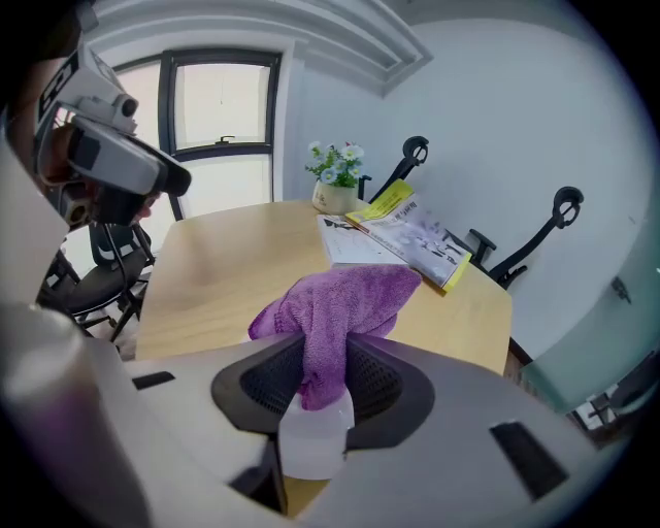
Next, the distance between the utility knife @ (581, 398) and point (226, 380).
not in view
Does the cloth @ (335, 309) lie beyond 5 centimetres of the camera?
yes
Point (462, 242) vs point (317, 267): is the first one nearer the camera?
no
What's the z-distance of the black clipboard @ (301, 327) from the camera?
not in view
